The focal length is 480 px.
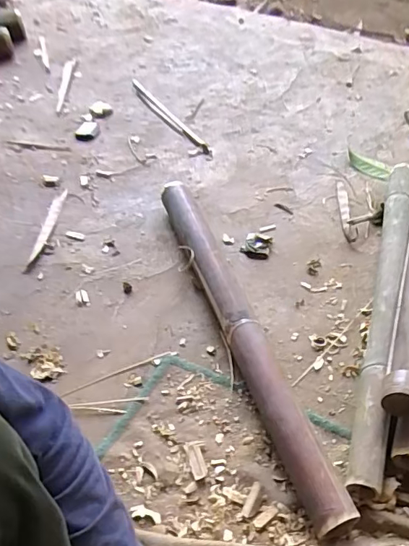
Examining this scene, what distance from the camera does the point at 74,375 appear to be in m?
0.70

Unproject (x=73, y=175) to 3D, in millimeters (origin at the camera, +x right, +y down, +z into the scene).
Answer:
(-253, -181, 1034)

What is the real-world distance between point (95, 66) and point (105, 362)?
0.85 meters

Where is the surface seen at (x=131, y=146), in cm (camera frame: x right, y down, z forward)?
(-14.3, -24.7, 107.8)

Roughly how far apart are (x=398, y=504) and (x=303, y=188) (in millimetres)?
623

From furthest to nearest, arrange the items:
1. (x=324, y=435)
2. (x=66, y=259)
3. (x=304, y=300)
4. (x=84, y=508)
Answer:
(x=66, y=259), (x=304, y=300), (x=324, y=435), (x=84, y=508)

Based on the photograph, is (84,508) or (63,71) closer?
(84,508)

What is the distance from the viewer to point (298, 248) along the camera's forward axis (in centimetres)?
84.7

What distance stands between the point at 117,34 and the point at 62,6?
0.24 m

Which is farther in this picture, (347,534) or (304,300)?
(304,300)

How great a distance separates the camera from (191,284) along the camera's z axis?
81.5cm

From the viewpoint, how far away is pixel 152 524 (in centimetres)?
53.5

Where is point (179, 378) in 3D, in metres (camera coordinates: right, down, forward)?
(-0.035, 0.153, 0.673)

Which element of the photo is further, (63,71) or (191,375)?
(63,71)

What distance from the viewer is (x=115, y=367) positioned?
2.311ft

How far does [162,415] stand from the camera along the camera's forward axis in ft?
2.08

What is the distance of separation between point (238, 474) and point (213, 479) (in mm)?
31

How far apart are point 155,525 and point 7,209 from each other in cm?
66.3

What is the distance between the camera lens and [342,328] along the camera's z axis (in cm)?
71.4

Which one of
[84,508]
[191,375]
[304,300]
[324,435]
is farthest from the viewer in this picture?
[304,300]

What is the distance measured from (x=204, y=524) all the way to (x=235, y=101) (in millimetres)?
945

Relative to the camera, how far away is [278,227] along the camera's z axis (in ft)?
2.93

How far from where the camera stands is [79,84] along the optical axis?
125.3 cm
